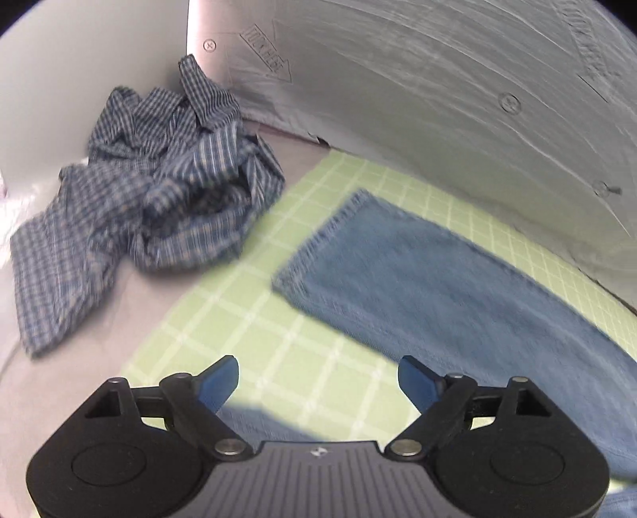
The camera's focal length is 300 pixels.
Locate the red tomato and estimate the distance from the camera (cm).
Red tomato not found
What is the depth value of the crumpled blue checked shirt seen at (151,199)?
22.0 cm
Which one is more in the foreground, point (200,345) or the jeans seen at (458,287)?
Point (200,345)
